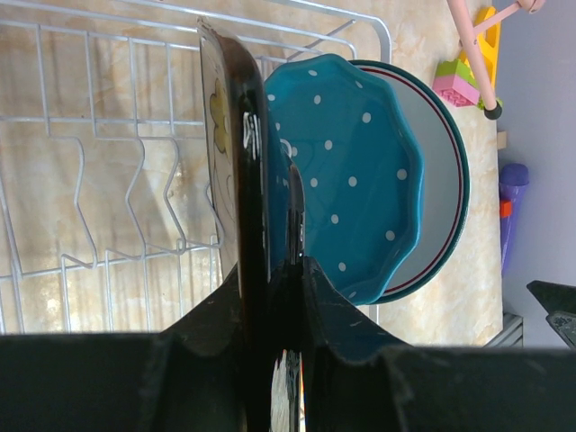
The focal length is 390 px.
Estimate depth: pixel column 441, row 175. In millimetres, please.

I'd estimate 280mm.

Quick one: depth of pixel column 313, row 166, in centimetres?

About 29.3cm from the camera.

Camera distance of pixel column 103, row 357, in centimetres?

3.2cm, roughly.

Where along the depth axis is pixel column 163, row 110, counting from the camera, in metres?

Roughly 0.337m.

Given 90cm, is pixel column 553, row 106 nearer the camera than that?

yes

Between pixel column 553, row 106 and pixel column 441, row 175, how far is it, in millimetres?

About 491mm, straight-line.

